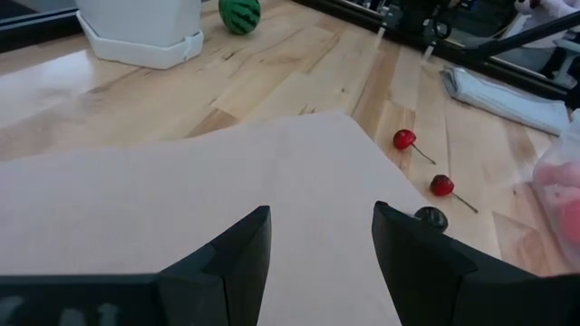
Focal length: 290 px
Which should be considered farther from the gripper's fingertips, the small red cherry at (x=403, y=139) or the beige cloth at (x=111, y=209)? the small red cherry
Horizontally in the image, is the small red cherry on the left or the right of the green striped ball? right
If a person carried the beige cloth at (x=111, y=209) to the green striped ball, would they be moving it farther from the camera or closer to the camera? farther
To get the green striped ball onto the small red cherry, is the required image direction down or up? down
